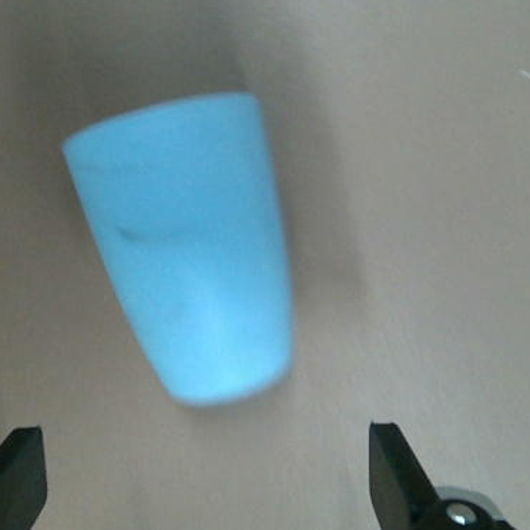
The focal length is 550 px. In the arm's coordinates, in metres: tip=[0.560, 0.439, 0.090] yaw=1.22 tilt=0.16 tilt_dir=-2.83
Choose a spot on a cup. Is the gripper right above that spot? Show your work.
Cup: at (191, 260)
Where the gripper would land: (220, 405)
Gap right in the image ≈ -0.007 m
Gap up in the image ≈ 0.051 m
Image right, in the arm's axes = (cos(yaw), sin(yaw)) = (cos(1.22), sin(1.22)) = (0.344, 0.939)
Image up, in the arm's axes = (-sin(yaw), cos(yaw)) = (-0.939, 0.344)
Move = gap right × image right + gap up × image up = -0.007 × (0.344, 0.939) + 0.051 × (-0.939, 0.344) = (-0.050, 0.011) m
Target = tip + move = (0.560, 0.439) + (-0.050, 0.011) = (0.510, 0.450) m
Distance to move = √((-0.050)² + 0.011²) = 0.051 m
Lined up (within 0.02 m)? 0.051 ≥ 0.02, so no
